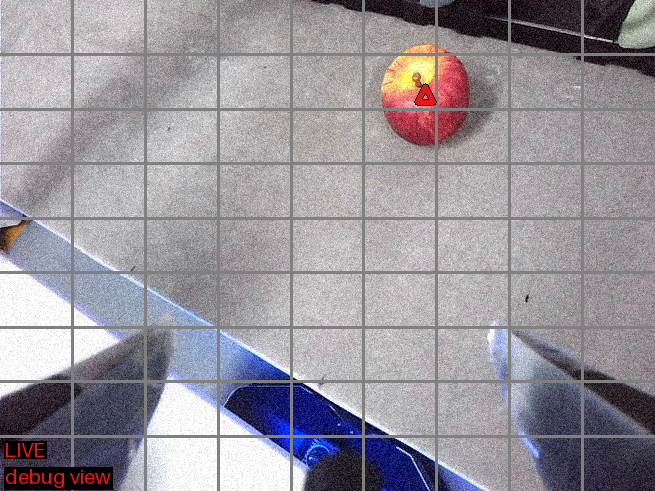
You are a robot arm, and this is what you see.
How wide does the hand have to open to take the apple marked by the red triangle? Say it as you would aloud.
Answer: Seven centimetres
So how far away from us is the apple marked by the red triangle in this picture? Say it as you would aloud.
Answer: Thirty-five centimetres
